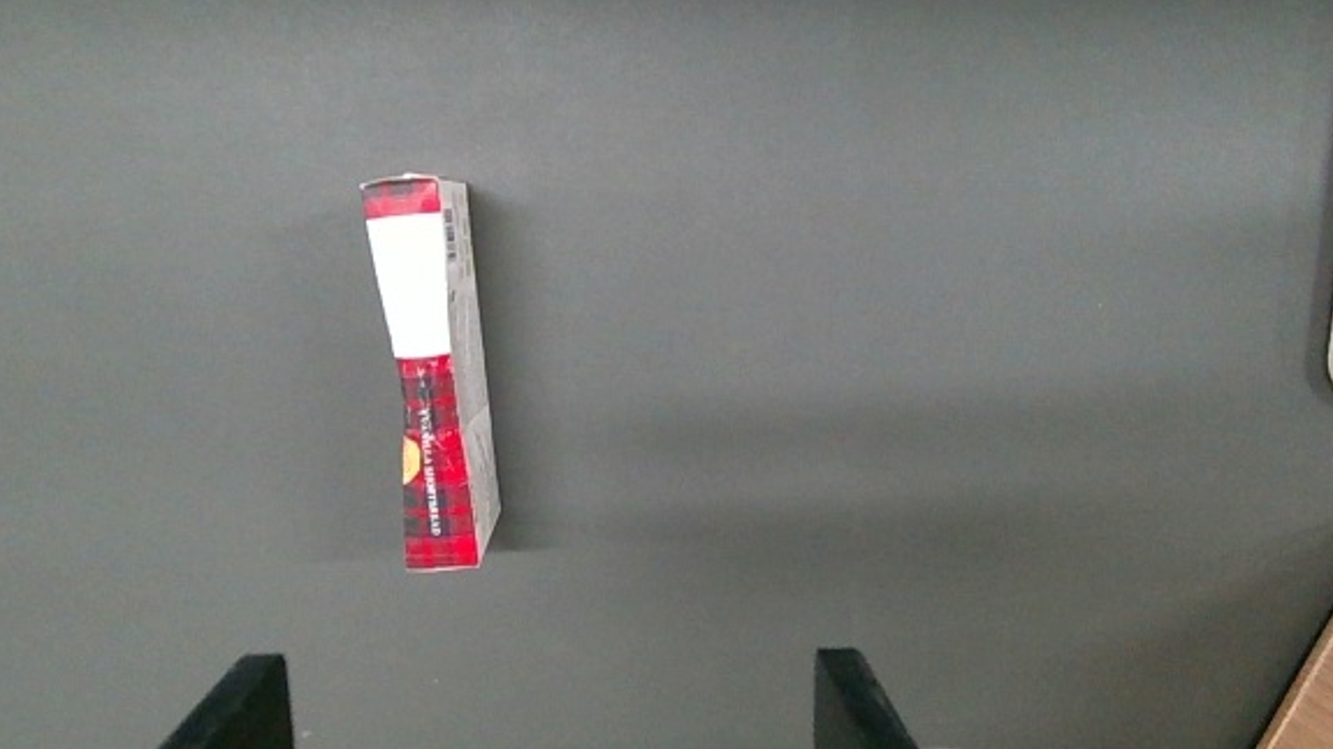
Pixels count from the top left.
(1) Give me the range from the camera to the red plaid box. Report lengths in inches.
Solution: 16.9 inches
